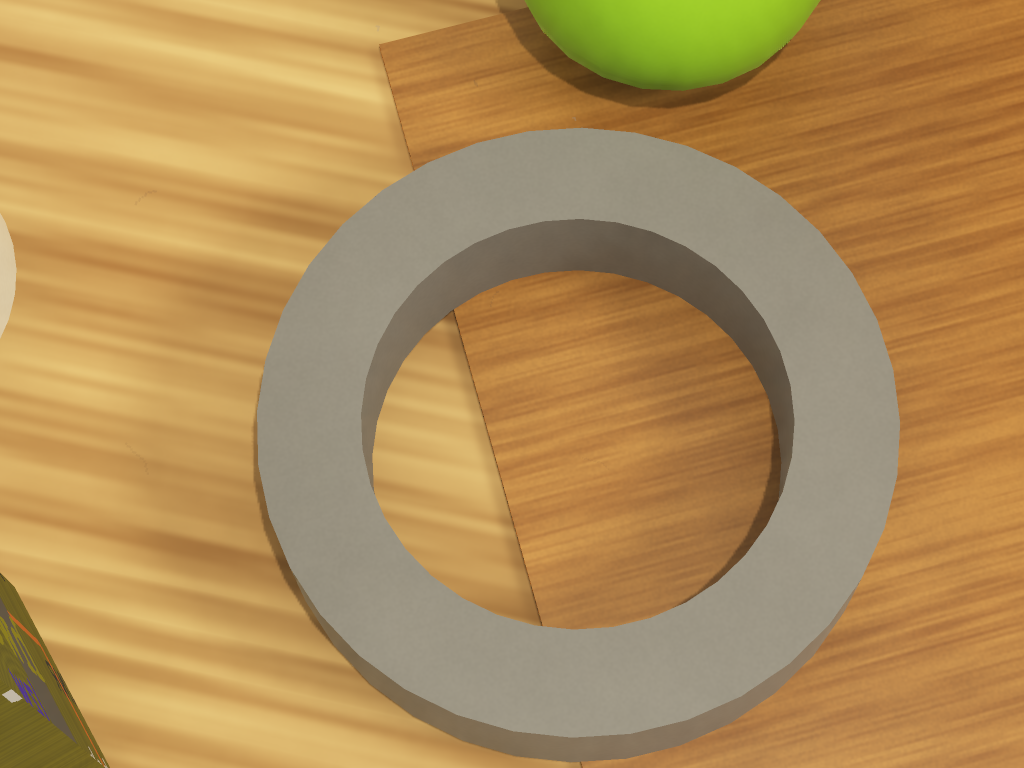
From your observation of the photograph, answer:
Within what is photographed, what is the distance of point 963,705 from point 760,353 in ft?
0.24

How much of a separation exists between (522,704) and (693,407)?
2.86 inches

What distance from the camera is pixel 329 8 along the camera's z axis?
433 mm

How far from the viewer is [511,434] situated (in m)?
0.40

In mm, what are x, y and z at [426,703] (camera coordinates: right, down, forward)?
(-14, 54, 361)

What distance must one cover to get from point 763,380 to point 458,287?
0.06 metres

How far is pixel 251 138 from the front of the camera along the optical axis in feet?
1.39

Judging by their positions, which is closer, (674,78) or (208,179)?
(674,78)

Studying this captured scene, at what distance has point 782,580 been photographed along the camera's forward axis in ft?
1.19

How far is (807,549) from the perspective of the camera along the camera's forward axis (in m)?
0.36

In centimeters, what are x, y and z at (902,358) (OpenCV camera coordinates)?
(7.4, -0.5, 40.2)

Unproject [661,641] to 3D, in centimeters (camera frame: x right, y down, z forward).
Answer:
(2.5, 4.3, 36.0)

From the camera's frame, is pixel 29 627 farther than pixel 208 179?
No

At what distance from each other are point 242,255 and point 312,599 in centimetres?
8.2

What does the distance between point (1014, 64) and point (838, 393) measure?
91 mm

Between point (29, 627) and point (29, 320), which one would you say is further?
point (29, 320)

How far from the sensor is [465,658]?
1.181 ft

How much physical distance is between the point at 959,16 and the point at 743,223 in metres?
0.08

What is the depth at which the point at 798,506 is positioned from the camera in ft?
1.21

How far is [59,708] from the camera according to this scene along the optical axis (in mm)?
355

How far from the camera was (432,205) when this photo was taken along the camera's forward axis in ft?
1.27
